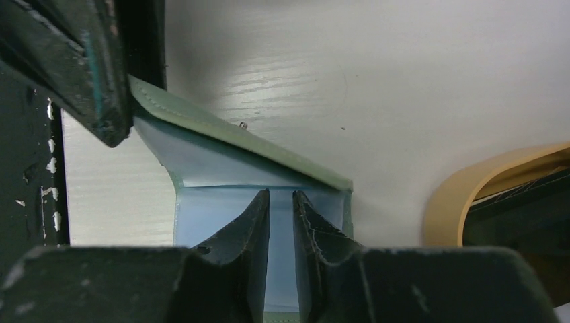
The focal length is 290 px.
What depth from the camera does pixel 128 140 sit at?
177mm

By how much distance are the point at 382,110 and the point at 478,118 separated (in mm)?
57

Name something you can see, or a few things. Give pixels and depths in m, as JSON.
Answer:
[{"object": "oval light-wood tray", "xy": [464, 195], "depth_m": 0.131}]

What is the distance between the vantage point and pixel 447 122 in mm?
172

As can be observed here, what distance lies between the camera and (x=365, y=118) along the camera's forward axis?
174mm

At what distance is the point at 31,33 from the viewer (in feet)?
0.33

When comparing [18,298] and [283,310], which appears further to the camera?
[283,310]

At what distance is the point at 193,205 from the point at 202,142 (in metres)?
0.05

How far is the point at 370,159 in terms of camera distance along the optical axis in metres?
0.17

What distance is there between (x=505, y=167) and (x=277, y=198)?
11.1 cm

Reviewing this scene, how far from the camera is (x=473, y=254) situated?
1.34 inches

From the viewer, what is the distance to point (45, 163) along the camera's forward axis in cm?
17.7

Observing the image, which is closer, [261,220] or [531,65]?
[261,220]

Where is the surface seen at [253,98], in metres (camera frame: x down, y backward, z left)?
(-0.039, -0.176, 0.018)

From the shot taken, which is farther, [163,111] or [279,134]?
[279,134]

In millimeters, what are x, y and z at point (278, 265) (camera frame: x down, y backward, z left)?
(59, -168, 3)

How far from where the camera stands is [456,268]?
0.03 metres

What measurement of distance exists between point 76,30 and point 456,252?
4.96 inches
